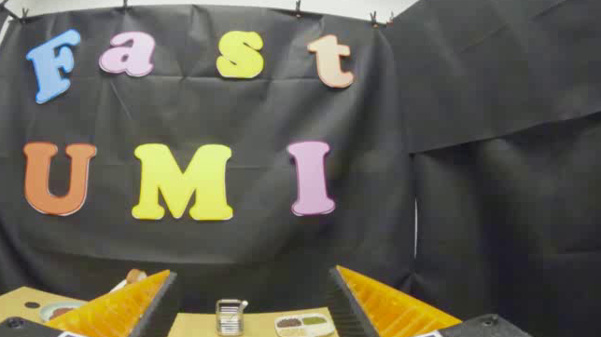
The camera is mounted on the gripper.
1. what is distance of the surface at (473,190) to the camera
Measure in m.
The surface at (473,190) sits about 0.933 metres away.
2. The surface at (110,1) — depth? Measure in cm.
Depth: 116.0 centimetres.
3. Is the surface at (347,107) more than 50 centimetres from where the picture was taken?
Yep
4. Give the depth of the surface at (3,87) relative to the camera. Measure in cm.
Looks like 85.1 centimetres.
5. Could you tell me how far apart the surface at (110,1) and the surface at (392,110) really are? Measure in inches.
I'd say 61.7 inches.
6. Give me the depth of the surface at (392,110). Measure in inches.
48.7 inches, roughly.
